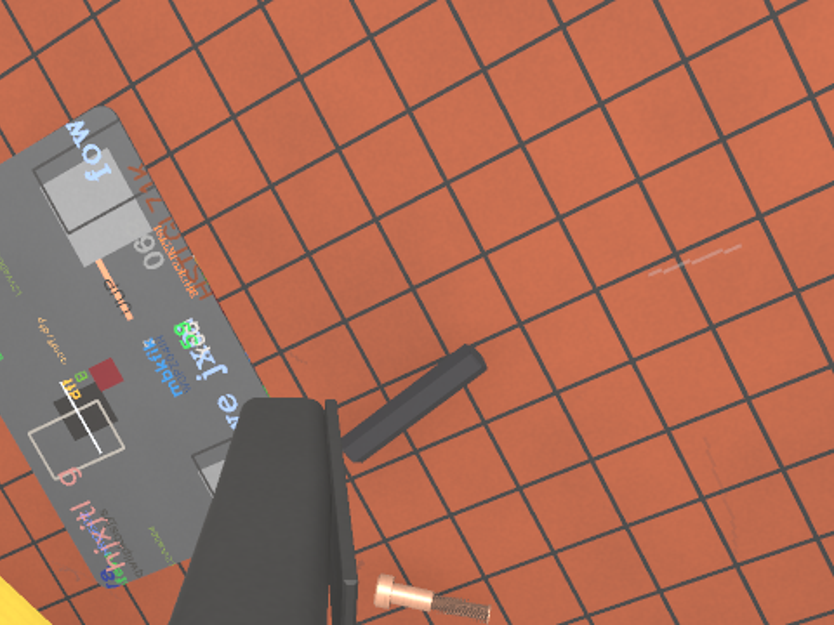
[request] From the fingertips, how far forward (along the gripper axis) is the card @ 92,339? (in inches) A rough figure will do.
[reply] Around 3 inches forward.
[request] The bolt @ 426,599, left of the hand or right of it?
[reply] Left, as far as I can tell.
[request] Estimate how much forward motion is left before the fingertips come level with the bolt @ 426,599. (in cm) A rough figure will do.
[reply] Estimated 6 centimetres.
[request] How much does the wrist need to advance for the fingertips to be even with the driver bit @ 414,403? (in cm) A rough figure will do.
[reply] Roughly 6 centimetres ahead of the tips.
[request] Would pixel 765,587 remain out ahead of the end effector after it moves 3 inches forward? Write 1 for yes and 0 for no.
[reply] 0
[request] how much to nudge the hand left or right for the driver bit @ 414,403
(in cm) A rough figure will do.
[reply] Roughly 2 centimetres to the left for the driver bit @ 414,403.
